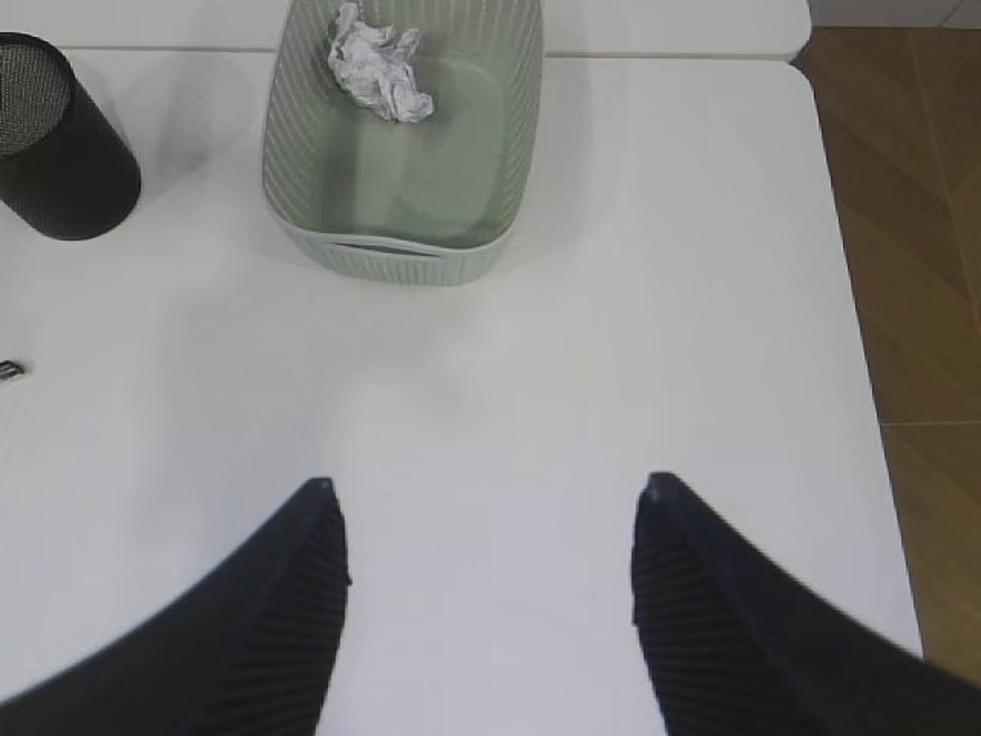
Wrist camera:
how much do we shift the wrist sideways to center the fingers on the paper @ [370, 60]
(Unit: m) left by 0.067m
Determine if the end effector, advanced 0.25m along its pointing direction, would still be short of the basket @ [383, 200]. True or false? true
Where does the basket @ [383, 200] sit laterally compared with the fingertips, in m? left by 0.063m
Determine if the end effector, advanced 0.75m along its pointing direction, would still be short of the paper. True or false? false
